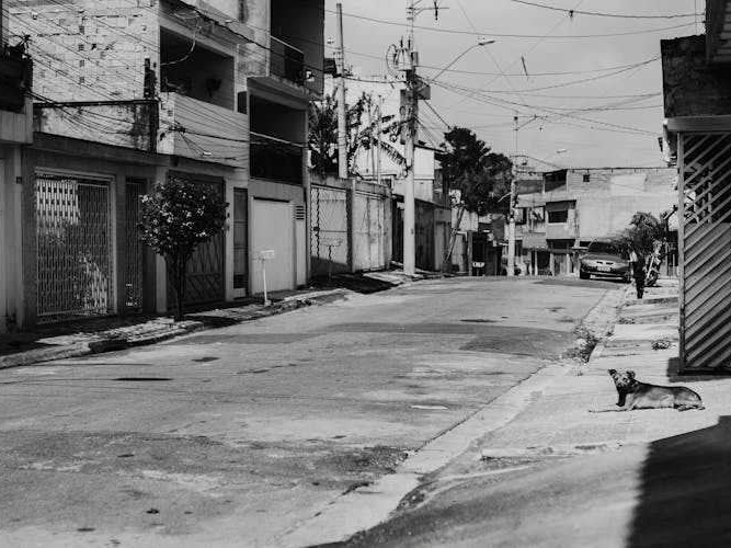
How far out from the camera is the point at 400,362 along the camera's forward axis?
15.3 m

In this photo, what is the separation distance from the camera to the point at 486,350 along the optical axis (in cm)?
1721

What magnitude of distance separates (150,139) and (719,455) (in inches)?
858

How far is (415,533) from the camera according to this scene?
6.04 meters

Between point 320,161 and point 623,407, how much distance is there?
142 ft

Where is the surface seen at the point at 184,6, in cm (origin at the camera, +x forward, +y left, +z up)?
(2759, 489, 725)

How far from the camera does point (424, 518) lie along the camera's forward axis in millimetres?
6350

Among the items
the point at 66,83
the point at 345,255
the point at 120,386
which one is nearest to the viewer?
the point at 120,386

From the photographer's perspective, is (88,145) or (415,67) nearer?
(88,145)

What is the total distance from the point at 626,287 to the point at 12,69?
23968mm

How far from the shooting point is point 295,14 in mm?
38456

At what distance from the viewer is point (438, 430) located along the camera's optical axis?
32.7 ft

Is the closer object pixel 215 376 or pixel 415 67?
pixel 215 376

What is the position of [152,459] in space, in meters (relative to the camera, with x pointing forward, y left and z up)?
(8.20, 1.71, -1.50)

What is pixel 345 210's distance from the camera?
4159 cm

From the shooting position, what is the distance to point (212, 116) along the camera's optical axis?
94.6 feet

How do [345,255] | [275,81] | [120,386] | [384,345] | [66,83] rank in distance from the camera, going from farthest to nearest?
[345,255] > [275,81] > [66,83] > [384,345] > [120,386]

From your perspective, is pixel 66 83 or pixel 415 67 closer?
pixel 66 83

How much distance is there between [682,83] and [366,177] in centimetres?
5015

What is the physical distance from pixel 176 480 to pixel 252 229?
2432cm

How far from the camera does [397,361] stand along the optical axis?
50.6ft

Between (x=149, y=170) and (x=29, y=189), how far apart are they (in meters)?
5.04

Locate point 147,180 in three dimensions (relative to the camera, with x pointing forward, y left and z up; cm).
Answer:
(2487, 532, 229)
